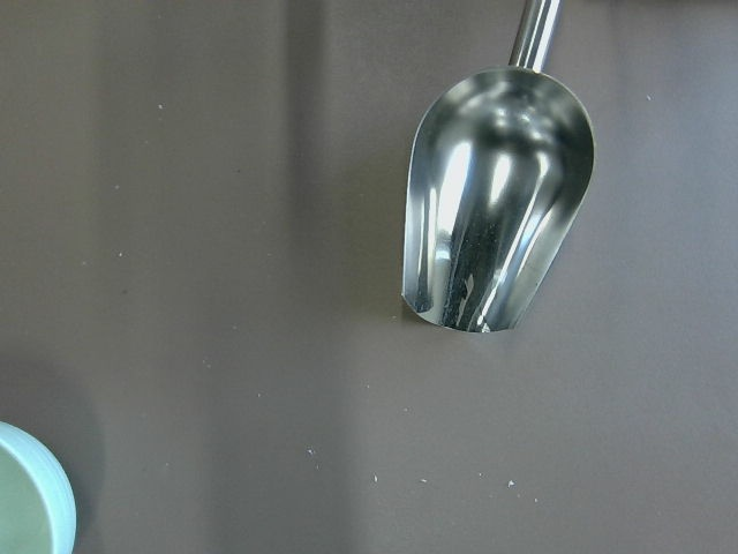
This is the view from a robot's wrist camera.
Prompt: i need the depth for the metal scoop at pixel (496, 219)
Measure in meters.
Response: 0.302 m

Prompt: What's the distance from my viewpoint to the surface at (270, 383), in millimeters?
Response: 328 mm

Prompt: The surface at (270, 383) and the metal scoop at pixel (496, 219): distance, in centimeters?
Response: 16.7 cm

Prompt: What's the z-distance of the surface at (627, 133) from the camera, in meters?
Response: 0.322 m

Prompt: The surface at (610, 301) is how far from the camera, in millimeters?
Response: 320 mm

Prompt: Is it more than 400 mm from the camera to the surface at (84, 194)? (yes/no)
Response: no

